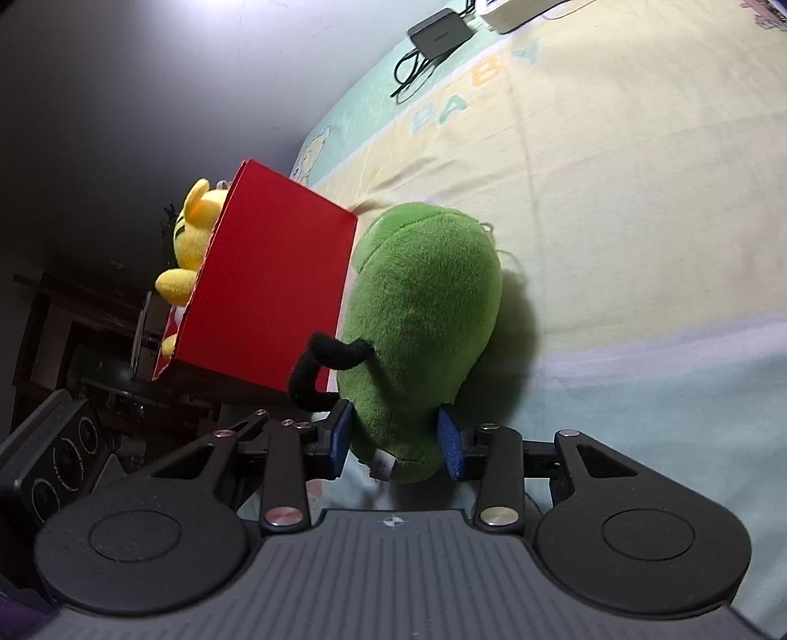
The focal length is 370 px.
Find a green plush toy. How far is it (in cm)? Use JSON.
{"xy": [424, 299], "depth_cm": 12.4}
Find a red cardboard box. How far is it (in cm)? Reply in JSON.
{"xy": [271, 276], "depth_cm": 29.2}
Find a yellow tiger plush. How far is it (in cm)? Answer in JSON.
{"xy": [203, 203], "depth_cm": 26.7}
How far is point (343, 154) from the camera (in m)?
0.491
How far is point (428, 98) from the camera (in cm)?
34.3
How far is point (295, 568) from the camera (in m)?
0.044
